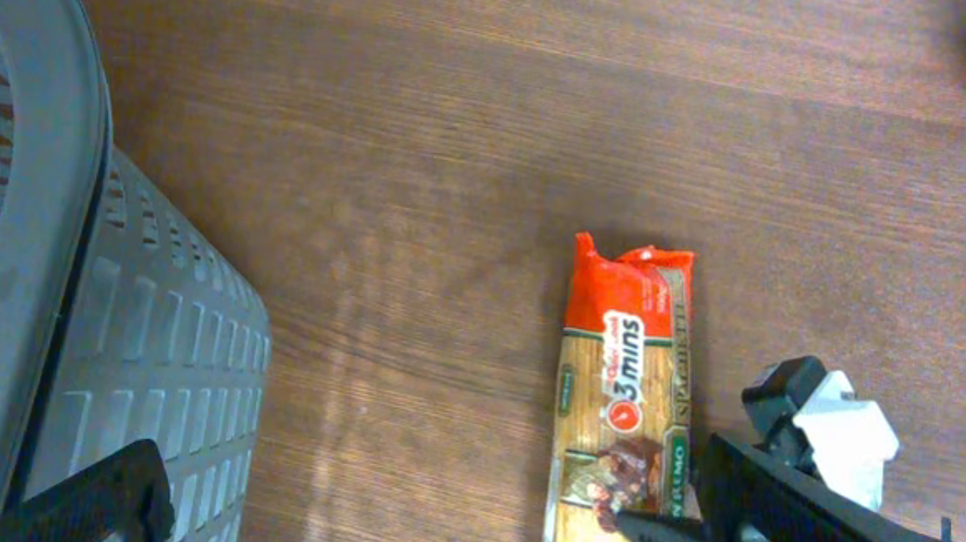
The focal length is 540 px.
- Give me the fingertip distance to the basket at pixel <2, 310>. [cm]
- about 9.8 cm
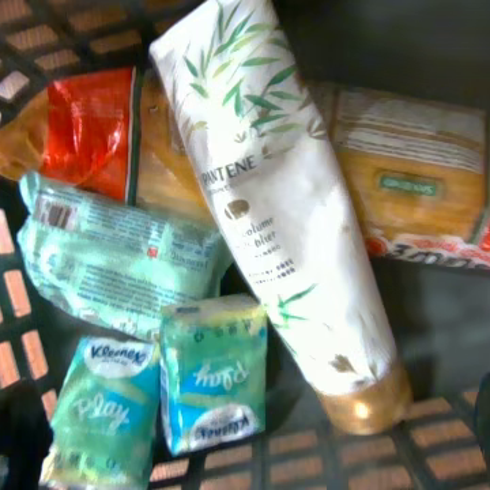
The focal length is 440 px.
- Give me the fingertip distance to the Pantene tube. [cm]
- about 11.6 cm
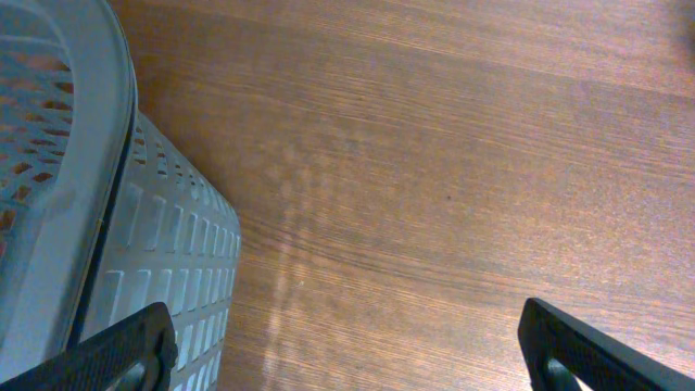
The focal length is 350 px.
- Give me the fingertip distance to the grey perforated plastic basket at pixel <109, 217>. [cm]
- about 9.0 cm
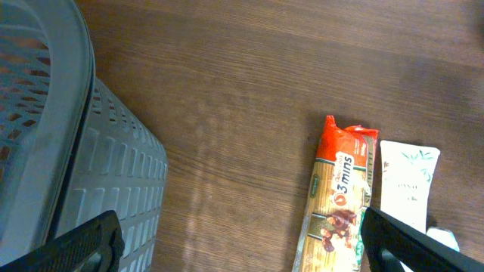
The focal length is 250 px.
- Give me the fingertip distance to the grey basket at pixel <45, 151>. [cm]
- about 9.7 cm
